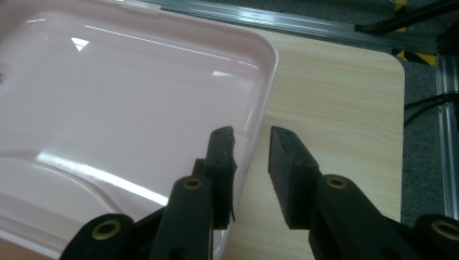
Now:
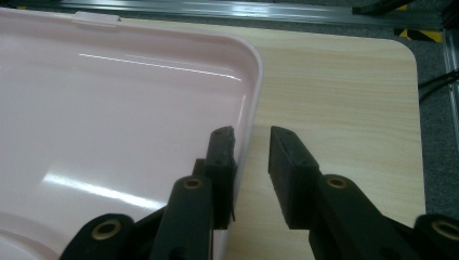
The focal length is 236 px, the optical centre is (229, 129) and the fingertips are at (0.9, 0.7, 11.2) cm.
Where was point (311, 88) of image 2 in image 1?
[311, 87]
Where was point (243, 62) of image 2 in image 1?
[262, 54]
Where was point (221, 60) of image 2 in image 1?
[243, 50]
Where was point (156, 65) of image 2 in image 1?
[185, 49]
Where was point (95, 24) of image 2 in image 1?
[140, 10]
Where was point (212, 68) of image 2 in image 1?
[234, 57]
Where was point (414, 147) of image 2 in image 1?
[396, 145]
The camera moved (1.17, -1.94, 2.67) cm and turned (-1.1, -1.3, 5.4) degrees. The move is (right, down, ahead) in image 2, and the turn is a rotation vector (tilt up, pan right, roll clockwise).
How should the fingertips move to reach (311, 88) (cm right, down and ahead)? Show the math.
Match in image 1: (311, 87)
Lens distortion: small
With the camera's turn undone = (311, 87) rotated by (1.1, 1.3, -5.4) degrees = (313, 74)
Parallax in y = 74 − 88 = -14 px
Pixels from centre = 74 − 129 = -55 px
Depth = (focal length × move down − pixels from centre × move ahead) ÷ parallax = (236 × (-1.94) − (-55) × 2.67) ÷ (-14) = (-457.84 − (-146.85)) ÷ (-14) = -310.99 ÷ (-14) = 22.2 cm
Right of the camera = (x − centre x) × depth ÷ focal length = (311 − 229) × 22.2 ÷ 236 = 7.7 cm
Down from the camera = (y − centre y) × depth ÷ focal length = (88 − 129) × 22.2 ÷ 236 = -3.9 cm
From the fingertips = (right, down, depth) − fingertips = (7.7, -3.9, 22.2) − (0.9, 0.7, 11.2) = (6.8, -4.6, 11.0) cm
Between the fingers? no
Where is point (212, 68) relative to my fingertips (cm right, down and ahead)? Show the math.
Match in image 1: (234, 57)
Lens distortion: small, but the parallax is too slight for a reliable depth
Depth ≈ 19.1 cm
Right of the camera = (x − centre x) × depth ÷ focal length = (212 − 229) × 19.1 ÷ 236 = -1.4 cm
Down from the camera = (y − centre y) × depth ÷ focal length = (68 − 129) × 19.1 ÷ 236 = -4.9 cm
From the fingertips = (right, down, depth) − fingertips = (-1.4, -4.9, 19.1) − (0.9, 0.7, 11.2) = (-2.3, -5.6, 7.9) cm
Between the fingers? no
